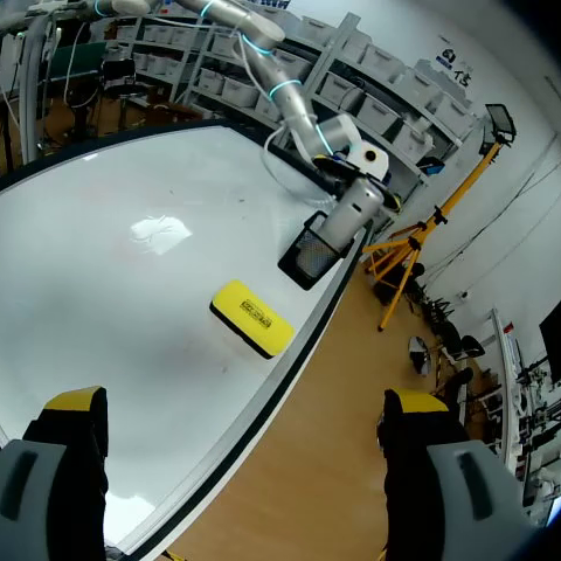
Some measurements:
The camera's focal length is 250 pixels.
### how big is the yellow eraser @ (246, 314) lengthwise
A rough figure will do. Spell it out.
four inches

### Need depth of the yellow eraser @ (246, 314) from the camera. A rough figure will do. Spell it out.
twelve inches

